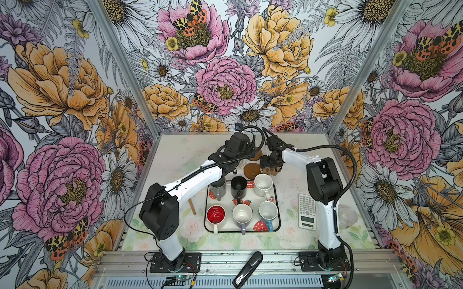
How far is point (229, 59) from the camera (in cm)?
92.0
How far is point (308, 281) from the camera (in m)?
0.714
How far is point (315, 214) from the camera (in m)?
0.876
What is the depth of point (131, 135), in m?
0.986
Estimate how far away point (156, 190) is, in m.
0.469
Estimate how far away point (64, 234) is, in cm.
60.1
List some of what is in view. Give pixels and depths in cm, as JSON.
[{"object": "red inside white mug", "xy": [215, 214], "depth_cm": 86.0}, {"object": "white mug blue handle", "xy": [267, 210], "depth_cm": 86.6}, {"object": "black stapler", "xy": [257, 258], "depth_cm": 70.9}, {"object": "white strawberry tray", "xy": [251, 212], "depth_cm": 80.3}, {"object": "white mug purple handle", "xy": [242, 213], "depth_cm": 87.8}]
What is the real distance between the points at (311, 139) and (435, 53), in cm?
68.8
